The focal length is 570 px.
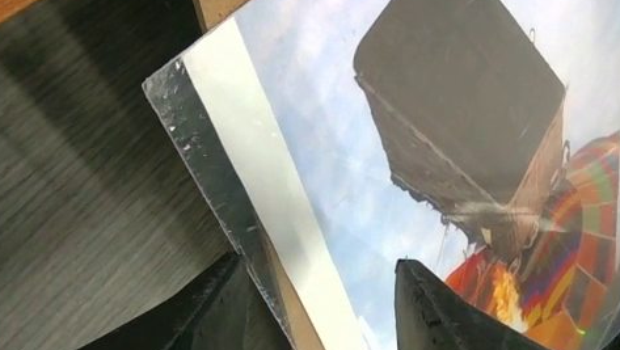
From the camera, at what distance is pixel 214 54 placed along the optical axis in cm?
11.9

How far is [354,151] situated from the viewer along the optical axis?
6.48 inches

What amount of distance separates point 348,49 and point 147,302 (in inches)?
3.86

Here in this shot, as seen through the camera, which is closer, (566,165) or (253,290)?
(253,290)

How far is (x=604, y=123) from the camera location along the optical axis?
35.6 cm

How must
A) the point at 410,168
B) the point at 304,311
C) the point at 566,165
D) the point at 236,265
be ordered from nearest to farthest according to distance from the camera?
the point at 236,265, the point at 304,311, the point at 410,168, the point at 566,165

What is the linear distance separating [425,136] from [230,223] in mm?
87

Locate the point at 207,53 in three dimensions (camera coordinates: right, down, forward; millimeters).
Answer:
(-21, -25, 117)

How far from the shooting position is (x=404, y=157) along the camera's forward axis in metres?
0.187

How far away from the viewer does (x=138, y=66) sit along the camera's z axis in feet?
0.525

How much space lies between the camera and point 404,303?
0.404 ft

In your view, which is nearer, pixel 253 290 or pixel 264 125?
pixel 264 125

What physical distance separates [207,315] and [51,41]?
0.285 feet

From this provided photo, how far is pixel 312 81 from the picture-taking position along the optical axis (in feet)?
0.470

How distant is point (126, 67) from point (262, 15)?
5.1 cm

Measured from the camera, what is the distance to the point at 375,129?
0.556 ft

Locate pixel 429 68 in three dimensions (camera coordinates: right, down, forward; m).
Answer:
(0.039, -0.035, 0.185)

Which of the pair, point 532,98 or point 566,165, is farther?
point 566,165

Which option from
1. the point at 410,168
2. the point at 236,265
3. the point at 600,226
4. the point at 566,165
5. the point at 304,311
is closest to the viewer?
the point at 236,265

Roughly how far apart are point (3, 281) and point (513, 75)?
0.200 m

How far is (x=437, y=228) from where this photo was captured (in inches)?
8.66

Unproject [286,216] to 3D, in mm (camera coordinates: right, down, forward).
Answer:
(-6, 11, 150)

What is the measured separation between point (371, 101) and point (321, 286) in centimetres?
5.7
